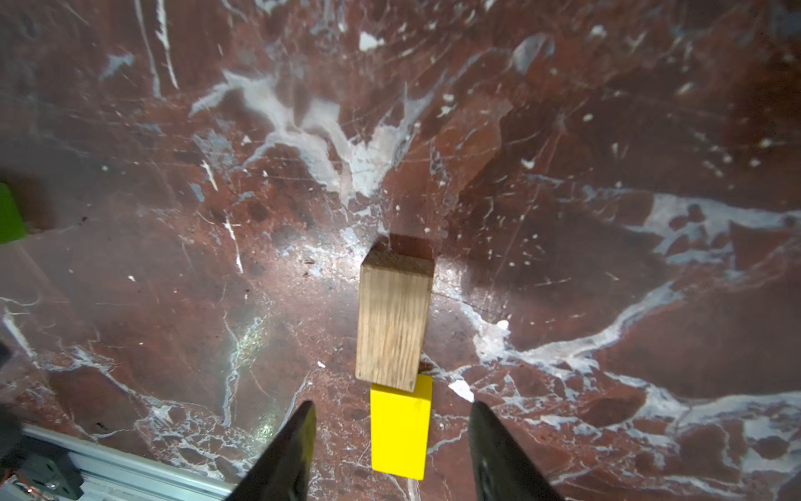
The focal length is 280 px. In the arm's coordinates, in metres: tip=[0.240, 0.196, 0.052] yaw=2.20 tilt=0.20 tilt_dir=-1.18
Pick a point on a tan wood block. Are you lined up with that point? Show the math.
Tan wood block: pixel (395, 320)
Spot straight below the gripper: (407, 344)
Gap right in the image ≈ -0.005 m
Gap up in the image ≈ 0.011 m
Image right, in the arm's axes = (cos(yaw), sin(yaw)) = (cos(2.20), sin(2.20)) = (-0.589, 0.808)
Image up, in the arm's axes = (-sin(yaw), cos(yaw)) = (-0.808, -0.589)
Move = gap right × image right + gap up × image up = -0.005 × (-0.589, 0.808) + 0.011 × (-0.808, -0.589) = (-0.006, -0.011) m
Goal = tip + move = (0.240, 0.196) + (-0.006, -0.011) = (0.234, 0.185) m
Length of the move = √((-0.006)² + (-0.011)²) = 0.013 m
Lined up (within 0.02 m)? 0.013 < 0.02, so yes
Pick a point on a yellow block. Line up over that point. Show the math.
Yellow block: pixel (400, 429)
Spot straight below the gripper: (407, 344)
Gap right in the image ≈ -0.002 m
Gap up in the image ≈ -0.053 m
Image right, in the arm's axes = (cos(yaw), sin(yaw)) = (cos(2.20), sin(2.20)) = (-0.589, 0.808)
Image up, in the arm's axes = (-sin(yaw), cos(yaw)) = (-0.808, -0.589)
Move = gap right × image right + gap up × image up = -0.002 × (-0.589, 0.808) + (-0.053) × (-0.808, -0.589) = (0.044, 0.030) m
Goal = tip + move = (0.240, 0.196) + (0.044, 0.030) = (0.284, 0.226) m
Length of the move = √(0.044² + 0.030²) = 0.053 m
Lined up to begin with (within 0.02 m)? 0.053 ≥ 0.02, so no
